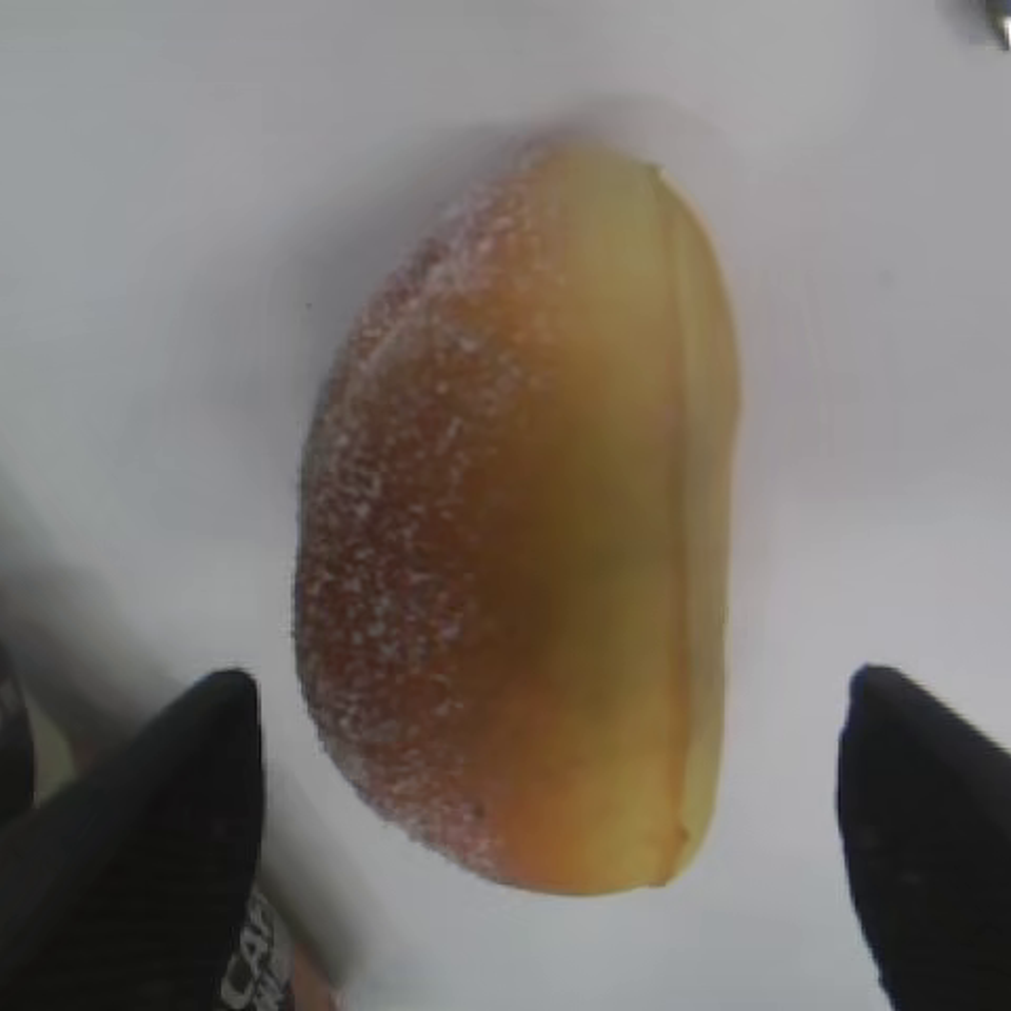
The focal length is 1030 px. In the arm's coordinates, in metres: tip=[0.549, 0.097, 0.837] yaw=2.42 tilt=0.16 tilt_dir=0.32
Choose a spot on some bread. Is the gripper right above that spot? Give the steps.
Bread: pixel (521, 517)
Where the gripper would land: (557, 689)
Offset right in the picture ≈ -0.005 m
Offset up in the picture ≈ 0.022 m
Picture right, in the arm's axes = (cos(yaw), sin(yaw)) = (cos(2.42), sin(2.42)) = (-0.751, 0.661)
Picture up, in the arm's axes = (-sin(yaw), cos(yaw)) = (-0.661, -0.751)
Move = offset right * picture right + offset up * picture up = -0.005 * (-0.751, 0.661) + 0.022 * (-0.661, -0.751) = (-0.011, -0.020) m
Goal = tip + move = (0.549, 0.097) + (-0.011, -0.020) = (0.538, 0.077) m
Distance to move = sqrt((-0.011)^2 + (-0.020)^2) = 0.023 m
Lined up (within 0.02 m)? 0.023 >= 0.02, so no
